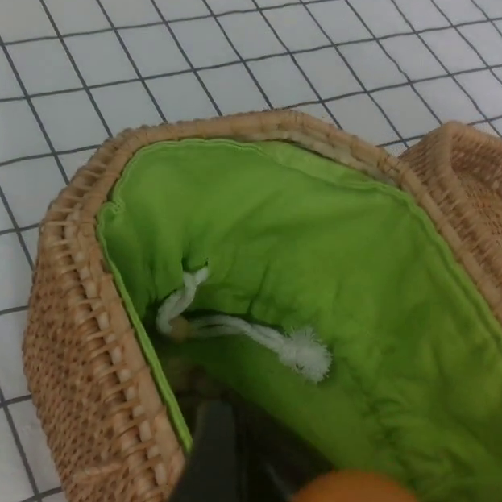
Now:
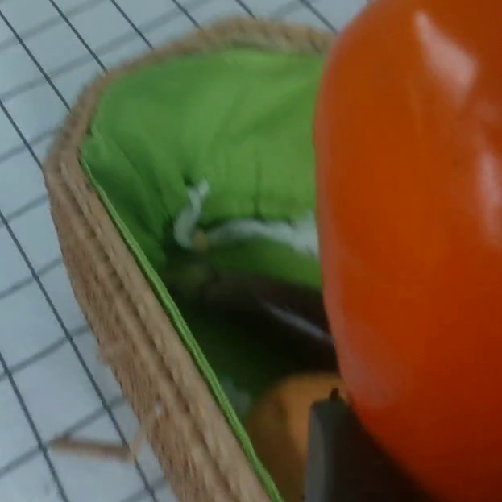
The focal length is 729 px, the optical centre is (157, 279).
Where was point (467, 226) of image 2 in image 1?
out of view
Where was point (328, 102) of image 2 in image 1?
moved
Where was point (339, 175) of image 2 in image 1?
moved
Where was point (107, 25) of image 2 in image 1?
[102, 56]
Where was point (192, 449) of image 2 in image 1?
out of view
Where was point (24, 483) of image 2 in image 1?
out of view
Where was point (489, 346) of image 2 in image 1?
out of view
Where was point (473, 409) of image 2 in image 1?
out of view
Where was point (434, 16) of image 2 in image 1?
out of view
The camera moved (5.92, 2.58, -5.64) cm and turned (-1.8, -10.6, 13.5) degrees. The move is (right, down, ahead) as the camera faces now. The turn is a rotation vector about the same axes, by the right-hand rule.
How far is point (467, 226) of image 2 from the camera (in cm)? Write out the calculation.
In image 1: out of view, so can't triangulate
Estimated depth ≈ 8.1 cm
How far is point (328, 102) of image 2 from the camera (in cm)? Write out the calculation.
In image 1: it moved, so can't triangulate
Estimated depth ≈ 9.2 cm
